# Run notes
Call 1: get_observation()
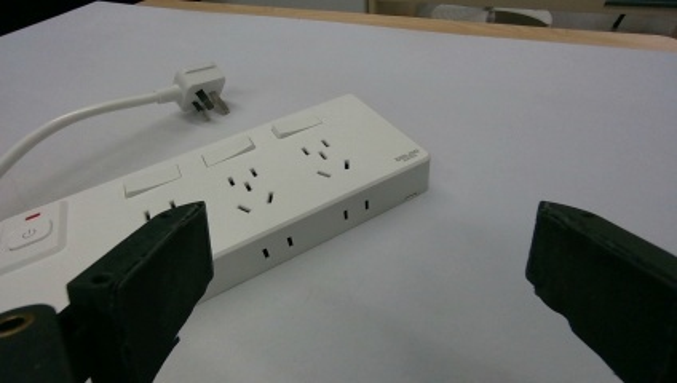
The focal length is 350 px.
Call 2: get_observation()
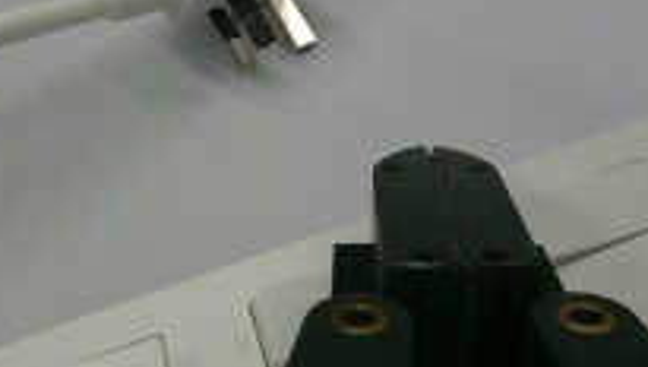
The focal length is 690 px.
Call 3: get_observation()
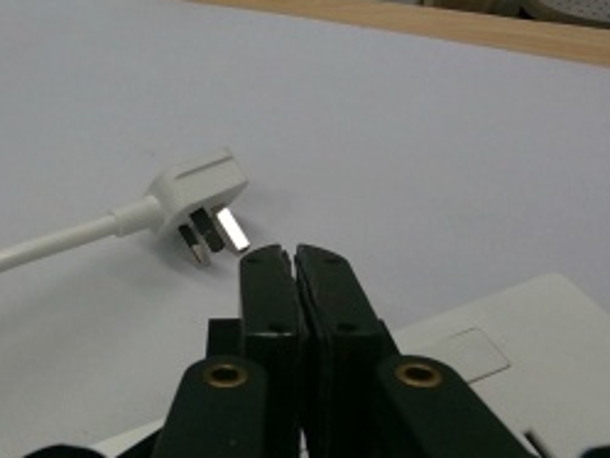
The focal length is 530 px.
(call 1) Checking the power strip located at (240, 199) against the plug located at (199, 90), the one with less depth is the power strip.
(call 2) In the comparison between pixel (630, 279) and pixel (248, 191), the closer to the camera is pixel (630, 279).
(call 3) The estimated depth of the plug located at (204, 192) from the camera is 0.188 m.
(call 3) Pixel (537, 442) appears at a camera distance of 0.125 m.
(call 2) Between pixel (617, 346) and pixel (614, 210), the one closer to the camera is pixel (617, 346).
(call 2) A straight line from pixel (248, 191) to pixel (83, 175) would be 0.041 m long.
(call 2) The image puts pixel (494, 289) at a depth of 0.074 m.
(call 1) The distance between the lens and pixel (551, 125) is 0.231 m.
